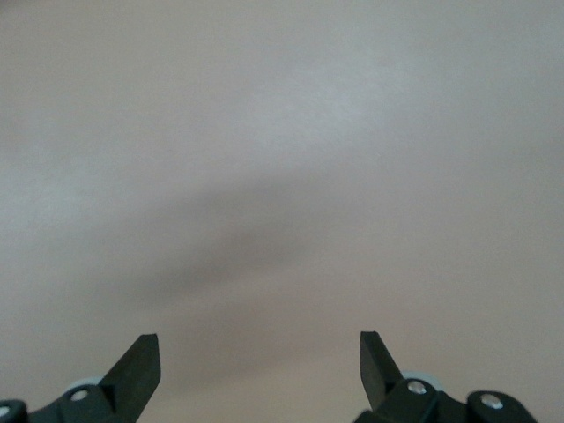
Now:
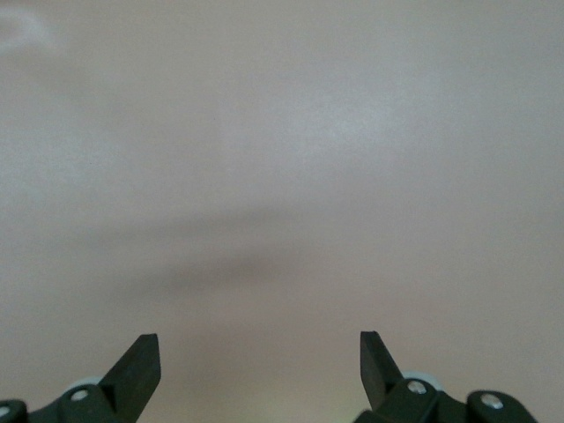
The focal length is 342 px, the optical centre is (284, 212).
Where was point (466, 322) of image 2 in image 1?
[479, 324]
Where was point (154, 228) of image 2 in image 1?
[127, 278]
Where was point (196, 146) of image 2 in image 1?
[156, 183]
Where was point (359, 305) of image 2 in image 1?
[361, 324]
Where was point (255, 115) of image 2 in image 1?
[214, 139]
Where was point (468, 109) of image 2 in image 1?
[450, 96]
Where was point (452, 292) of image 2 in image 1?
[460, 295]
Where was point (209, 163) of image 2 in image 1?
[173, 199]
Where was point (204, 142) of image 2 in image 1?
[164, 177]
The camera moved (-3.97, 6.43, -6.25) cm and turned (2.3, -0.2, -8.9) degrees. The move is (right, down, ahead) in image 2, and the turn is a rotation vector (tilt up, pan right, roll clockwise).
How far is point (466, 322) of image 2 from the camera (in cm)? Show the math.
Match in image 1: (479, 324)
Lens distortion: small
Without the rotation = (479, 324) rotated by (-2.3, 0.2, 8.9) degrees = (463, 369)
Disparity in y = 369 - 322 = 47 px
Pixels from centre = 369 - 212 = 157 px
Depth = (focal length * move down - pixels from centre * move ahead) / disparity = (342 * 6.43 - 157 * (-6.25)) / 47 = (2199.06 - (-981.25)) / 47 = 3180.31 / 47 = 67.7 cm
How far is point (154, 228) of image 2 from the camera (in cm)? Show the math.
Match in image 1: (127, 278)
Lens distortion: small
Without the rotation = (127, 278) rotated by (-2.3, 0.2, 8.9) degrees = (118, 267)
Disparity in y = 267 - 228 = 39 px
Pixels from centre = 267 - 212 = 55 px
Depth = (focal length * move down - pixels from centre * move ahead) / disparity = (342 * 6.43 - 55 * (-6.25)) / 39 = (2199.06 - (-343.75)) / 39 = 2542.81 / 39 = 65.2 cm
